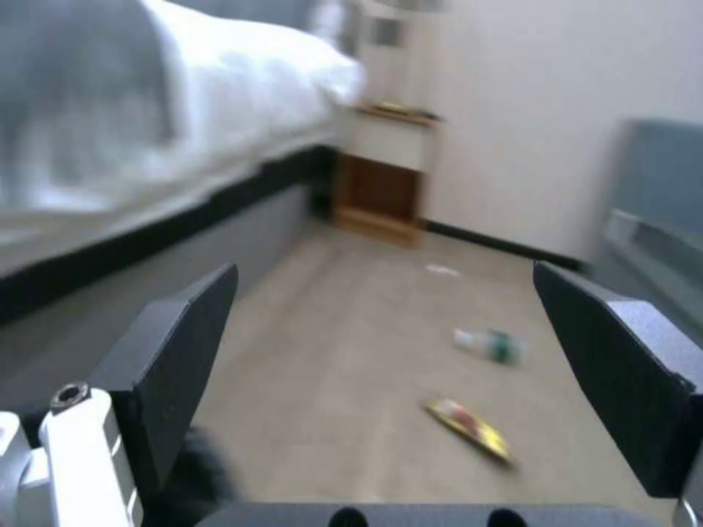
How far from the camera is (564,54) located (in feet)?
5.286

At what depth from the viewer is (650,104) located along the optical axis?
1.567 m

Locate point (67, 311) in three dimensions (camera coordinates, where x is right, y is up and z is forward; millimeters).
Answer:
(-486, -56, 604)

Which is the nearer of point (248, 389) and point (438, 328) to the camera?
point (248, 389)

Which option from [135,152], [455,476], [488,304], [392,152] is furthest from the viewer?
[392,152]

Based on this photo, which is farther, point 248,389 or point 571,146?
point 571,146

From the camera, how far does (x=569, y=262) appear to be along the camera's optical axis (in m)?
1.783

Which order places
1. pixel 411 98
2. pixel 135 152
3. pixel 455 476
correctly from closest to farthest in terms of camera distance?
pixel 135 152, pixel 455 476, pixel 411 98

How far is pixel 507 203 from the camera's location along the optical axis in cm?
182.6

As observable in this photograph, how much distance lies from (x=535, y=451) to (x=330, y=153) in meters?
1.271

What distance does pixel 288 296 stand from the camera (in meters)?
1.131

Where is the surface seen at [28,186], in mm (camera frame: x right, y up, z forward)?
(-386, 72, 423)

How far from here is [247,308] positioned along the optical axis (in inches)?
40.31

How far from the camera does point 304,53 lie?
4.257 ft

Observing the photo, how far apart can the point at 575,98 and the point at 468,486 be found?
5.089 ft

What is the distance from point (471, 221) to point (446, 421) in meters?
1.266

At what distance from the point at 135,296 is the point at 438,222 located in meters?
1.539

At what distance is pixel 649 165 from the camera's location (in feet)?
4.888

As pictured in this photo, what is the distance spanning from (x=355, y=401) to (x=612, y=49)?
1.658 meters

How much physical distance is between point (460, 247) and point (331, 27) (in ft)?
3.334

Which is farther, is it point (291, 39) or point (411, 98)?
point (411, 98)

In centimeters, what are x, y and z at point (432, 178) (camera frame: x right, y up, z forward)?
(41.5, 35.0, 189.0)

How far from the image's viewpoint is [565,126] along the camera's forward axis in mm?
1677
